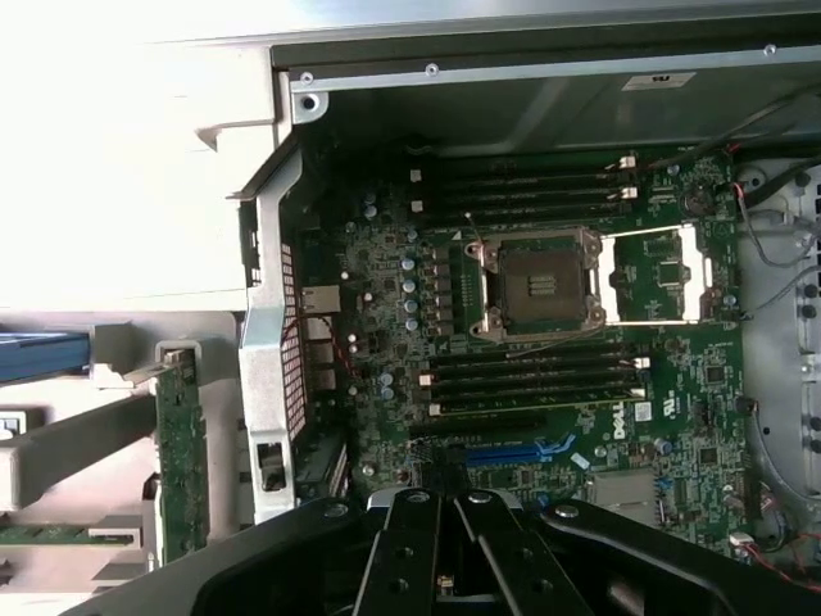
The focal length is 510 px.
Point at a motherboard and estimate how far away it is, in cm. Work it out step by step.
Position in the image: (522, 320)
Edges: (310, 365), (740, 348)
Size in pixels = √((740 − 310)² + (365 − 348)²) = 430 px
Actual size ≈ 30.1 cm
Distance = focal length × actual size ÷ size in pixels = 510 × 30.1 ÷ 430 = 35.7 cm
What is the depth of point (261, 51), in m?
0.196
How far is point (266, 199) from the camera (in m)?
0.215
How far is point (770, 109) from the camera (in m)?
0.267
